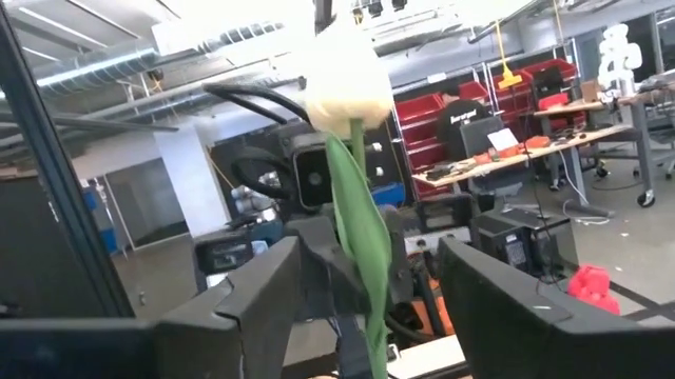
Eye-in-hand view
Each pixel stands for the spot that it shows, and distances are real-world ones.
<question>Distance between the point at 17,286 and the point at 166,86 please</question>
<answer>Approximately 2920 mm</answer>
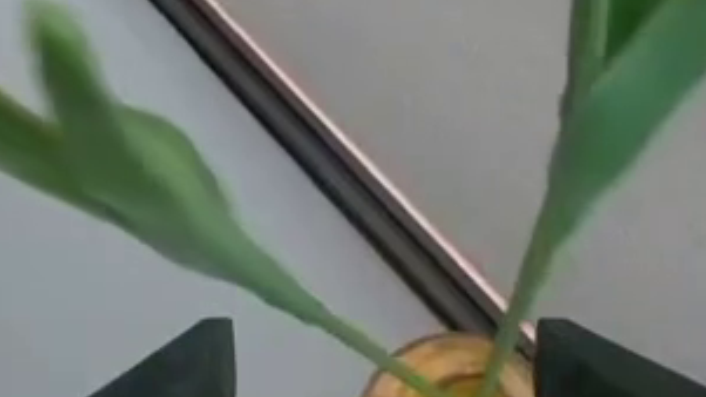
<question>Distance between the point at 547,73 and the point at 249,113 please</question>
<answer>Approximately 1194 mm</answer>
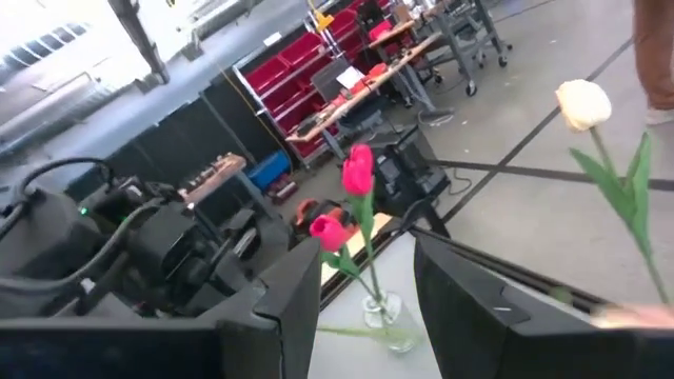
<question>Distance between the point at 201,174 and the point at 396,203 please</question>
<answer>Approximately 1681 mm</answer>
